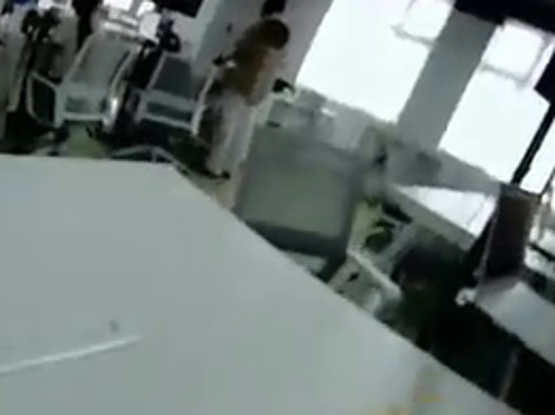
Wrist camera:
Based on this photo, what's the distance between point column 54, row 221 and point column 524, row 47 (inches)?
189.0 inches
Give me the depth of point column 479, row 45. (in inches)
172.1 inches
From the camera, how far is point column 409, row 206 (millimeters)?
2168 millimeters
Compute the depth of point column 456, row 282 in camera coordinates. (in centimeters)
94.4 centimeters
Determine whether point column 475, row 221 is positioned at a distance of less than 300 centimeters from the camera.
Yes
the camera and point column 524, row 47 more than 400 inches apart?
No
